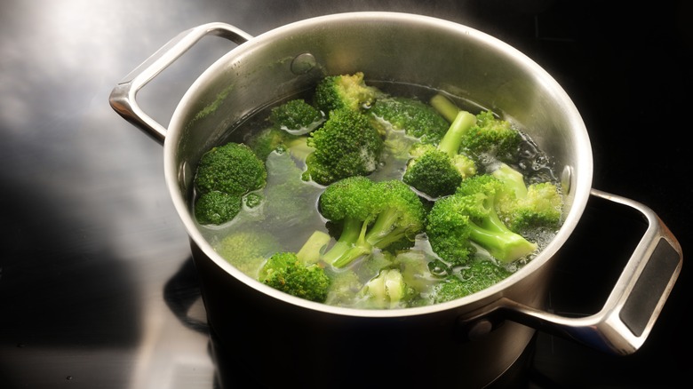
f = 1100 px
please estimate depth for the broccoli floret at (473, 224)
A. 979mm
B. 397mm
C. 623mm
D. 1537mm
C. 623mm
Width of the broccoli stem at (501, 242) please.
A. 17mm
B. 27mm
A. 17mm
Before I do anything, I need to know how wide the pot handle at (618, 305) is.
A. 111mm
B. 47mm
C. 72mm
A. 111mm
